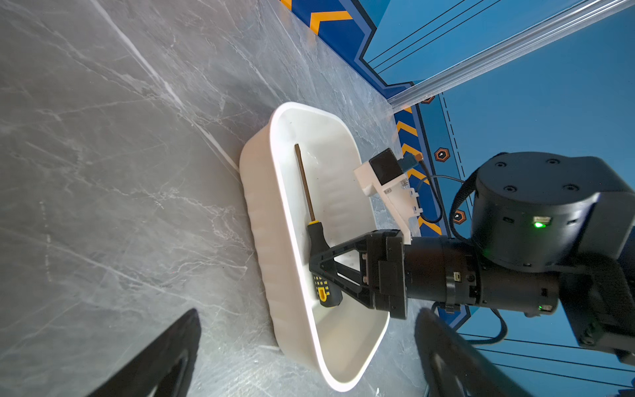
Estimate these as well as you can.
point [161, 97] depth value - 183 millimetres
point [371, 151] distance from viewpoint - 534 millimetres
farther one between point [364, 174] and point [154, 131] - point [364, 174]
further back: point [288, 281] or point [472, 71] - point [472, 71]
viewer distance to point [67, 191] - 131 millimetres
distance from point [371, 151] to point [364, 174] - 318 millimetres
